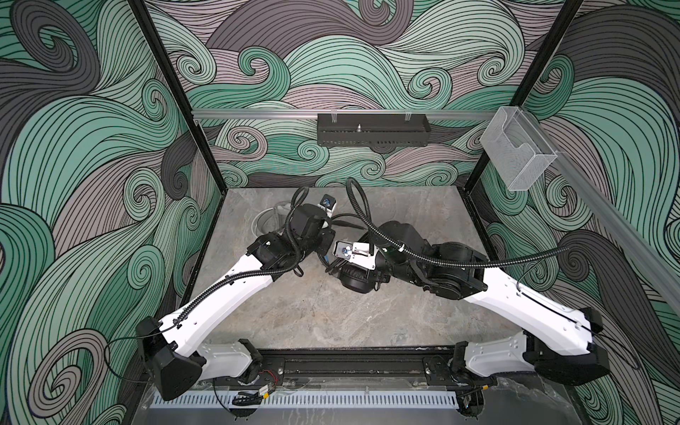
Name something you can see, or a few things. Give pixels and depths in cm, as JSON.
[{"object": "black base rail", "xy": [281, 367], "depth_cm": 75.2}, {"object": "white slotted cable duct", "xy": [306, 400], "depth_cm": 71.0}]
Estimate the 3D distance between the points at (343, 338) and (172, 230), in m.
0.688
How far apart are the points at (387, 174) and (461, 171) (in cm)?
35.2
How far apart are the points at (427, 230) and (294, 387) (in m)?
0.750
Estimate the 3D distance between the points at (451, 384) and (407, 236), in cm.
59.0
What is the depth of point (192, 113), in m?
0.973
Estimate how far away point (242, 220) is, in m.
1.125
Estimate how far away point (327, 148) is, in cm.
113.5
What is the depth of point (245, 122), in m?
1.027
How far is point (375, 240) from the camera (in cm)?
44.2
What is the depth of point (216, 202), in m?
1.235
